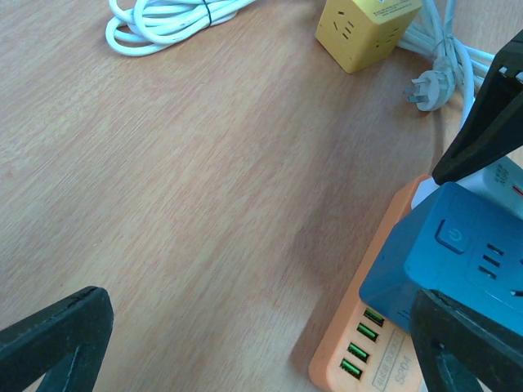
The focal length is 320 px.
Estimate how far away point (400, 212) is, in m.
0.218
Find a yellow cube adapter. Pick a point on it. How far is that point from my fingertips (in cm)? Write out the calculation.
Where the fingertips would meet: pixel (261, 306), depth ≈ 9.5 cm
Yellow cube adapter: pixel (360, 32), depth ≈ 27.1 cm
Ahead = object depth − fingertip depth = 27.1 − 9.5 = 17.6 cm
Right of the fingertips ≈ 8.6 cm
Down from the fingertips ≈ -17.2 cm
Total distance = √(ahead² + right² + down²) = √(17.6² + 8.6² + (-17.2)²) = 26.1 cm
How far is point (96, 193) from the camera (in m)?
0.230
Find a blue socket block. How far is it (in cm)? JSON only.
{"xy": [456, 247], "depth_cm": 14.1}
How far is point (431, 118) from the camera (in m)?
0.295
